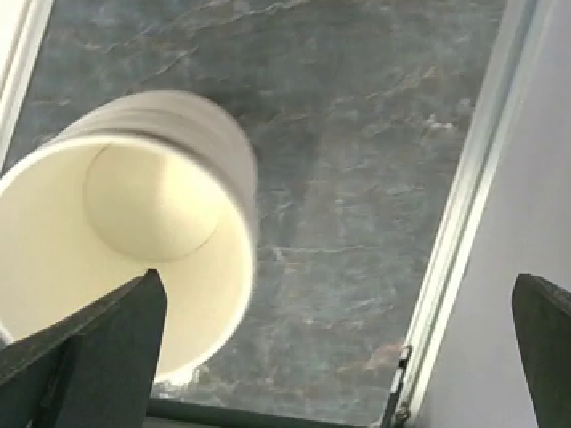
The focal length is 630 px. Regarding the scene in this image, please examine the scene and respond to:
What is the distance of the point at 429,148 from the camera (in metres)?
0.424

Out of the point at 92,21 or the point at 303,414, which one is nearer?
the point at 92,21

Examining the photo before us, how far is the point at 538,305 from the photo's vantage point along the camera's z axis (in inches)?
5.10

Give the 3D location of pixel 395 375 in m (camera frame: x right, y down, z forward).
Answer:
(0.083, 0.121, 0.466)

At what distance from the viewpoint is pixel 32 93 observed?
39.7 cm

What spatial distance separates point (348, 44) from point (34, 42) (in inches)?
7.52

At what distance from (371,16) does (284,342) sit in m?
0.232

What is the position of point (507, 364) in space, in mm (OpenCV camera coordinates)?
(143, 97, 394)

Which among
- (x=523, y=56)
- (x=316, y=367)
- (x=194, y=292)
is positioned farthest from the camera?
(x=316, y=367)

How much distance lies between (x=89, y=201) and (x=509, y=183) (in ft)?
0.938

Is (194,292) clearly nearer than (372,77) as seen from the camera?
Yes

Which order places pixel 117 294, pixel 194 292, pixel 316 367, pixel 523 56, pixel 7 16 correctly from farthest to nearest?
pixel 316 367 > pixel 523 56 > pixel 7 16 > pixel 194 292 > pixel 117 294

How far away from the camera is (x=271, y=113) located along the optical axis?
0.411 m

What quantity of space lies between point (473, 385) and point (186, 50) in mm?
297

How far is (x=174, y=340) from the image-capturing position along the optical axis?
227 mm

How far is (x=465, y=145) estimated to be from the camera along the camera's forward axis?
16.78 inches

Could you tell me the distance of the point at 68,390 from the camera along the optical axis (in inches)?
4.08

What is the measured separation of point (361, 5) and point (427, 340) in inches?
9.61

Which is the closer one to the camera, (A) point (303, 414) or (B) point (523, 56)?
(B) point (523, 56)

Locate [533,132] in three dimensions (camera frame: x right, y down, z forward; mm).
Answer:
(170, -56, 415)

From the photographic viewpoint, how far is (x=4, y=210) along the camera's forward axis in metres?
0.207

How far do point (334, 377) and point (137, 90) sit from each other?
24.3cm

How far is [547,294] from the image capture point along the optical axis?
0.126 m
